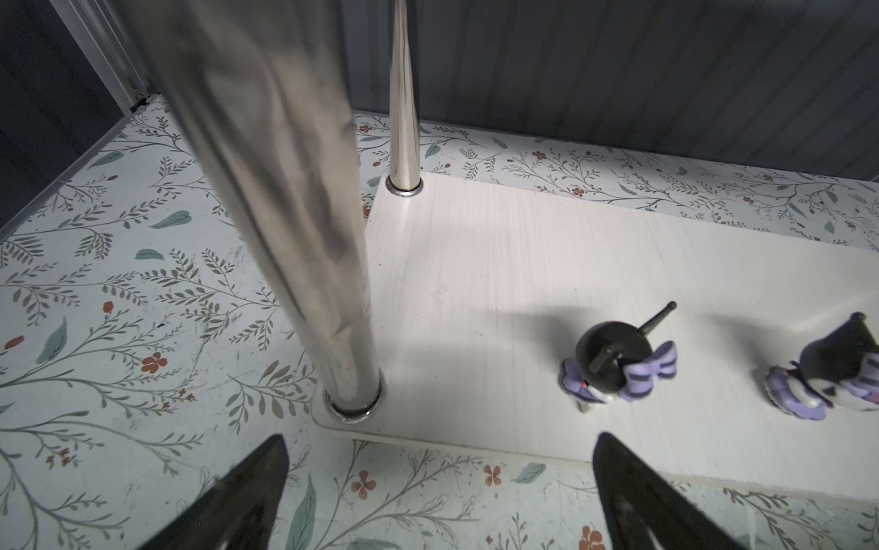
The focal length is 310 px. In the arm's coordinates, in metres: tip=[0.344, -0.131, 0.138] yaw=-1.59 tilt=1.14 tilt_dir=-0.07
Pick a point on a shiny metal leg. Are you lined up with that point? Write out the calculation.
Shiny metal leg: at (245, 62)
Spot straight below the gripper: (412, 496)
Error right in the image ~ -0.033 m
Error up in the image ~ 0.024 m
Image right, in the arm's axes = (cos(yaw), sin(yaw)) = (cos(-1.59), sin(-1.59)) = (-0.019, -1.000)
Image up, in the arm's axes = (-sin(yaw), cos(yaw)) = (1.000, -0.019)
Move = error right * image right + error up * image up = -0.033 * (-0.019, -1.000) + 0.024 * (1.000, -0.019) = (0.025, 0.033) m
Goal = tip + move = (0.344, -0.131) + (0.025, 0.033) = (0.369, -0.098) m
Length of the move = sqrt(0.025**2 + 0.033**2) = 0.041 m
Lined up (within 0.02 m)? 0.041 >= 0.02, so no
